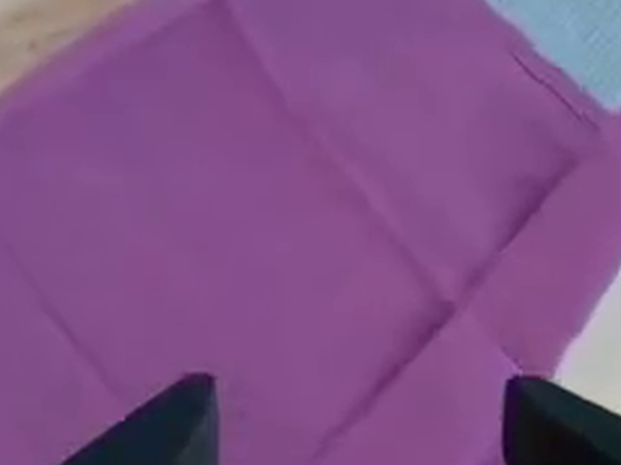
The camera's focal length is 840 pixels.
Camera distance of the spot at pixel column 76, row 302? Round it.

approximately 0.25 metres

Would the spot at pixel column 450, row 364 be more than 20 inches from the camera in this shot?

no

